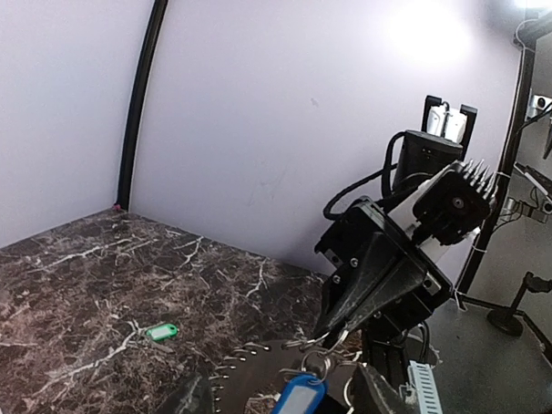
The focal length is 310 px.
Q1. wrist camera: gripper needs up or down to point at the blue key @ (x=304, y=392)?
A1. Camera frame says down.

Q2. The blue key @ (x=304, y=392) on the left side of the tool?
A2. No

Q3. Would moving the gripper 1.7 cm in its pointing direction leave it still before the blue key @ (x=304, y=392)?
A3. Yes

